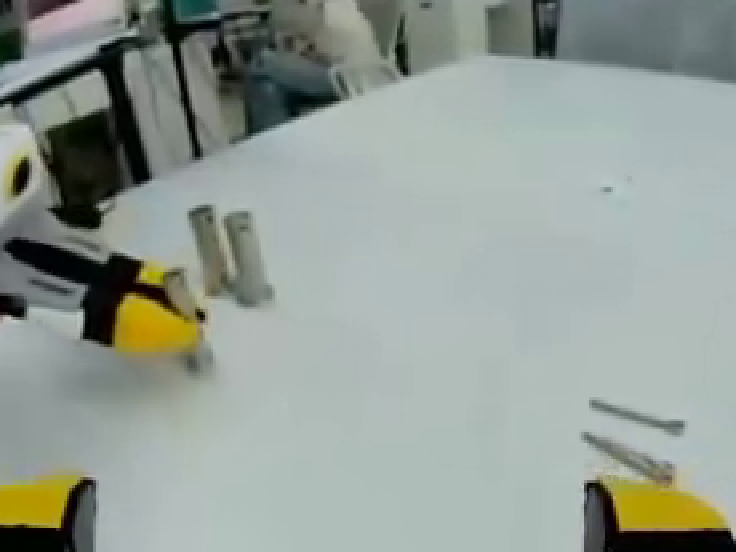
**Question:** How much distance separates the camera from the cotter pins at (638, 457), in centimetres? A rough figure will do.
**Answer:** 24cm

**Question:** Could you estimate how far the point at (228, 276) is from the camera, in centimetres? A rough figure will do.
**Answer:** 41cm

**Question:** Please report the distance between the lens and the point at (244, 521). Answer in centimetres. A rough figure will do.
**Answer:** 23cm

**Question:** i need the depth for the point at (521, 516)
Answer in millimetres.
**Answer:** 220mm

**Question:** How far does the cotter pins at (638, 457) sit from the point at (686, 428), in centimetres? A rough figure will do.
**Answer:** 3cm

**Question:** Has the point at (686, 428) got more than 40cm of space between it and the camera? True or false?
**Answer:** False

